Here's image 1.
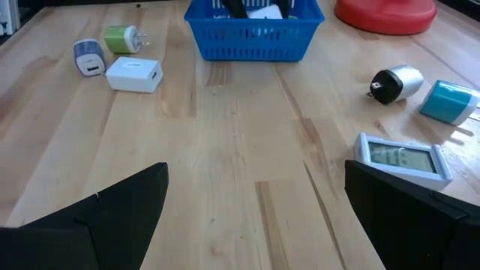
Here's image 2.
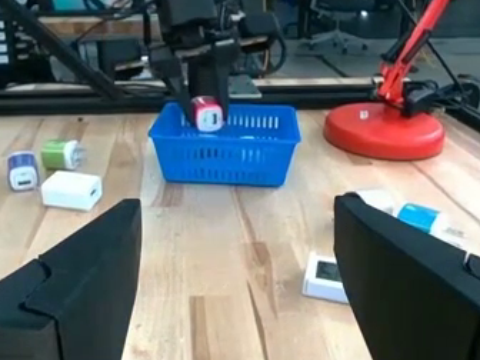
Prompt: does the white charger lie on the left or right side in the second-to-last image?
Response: left

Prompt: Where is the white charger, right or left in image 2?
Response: left

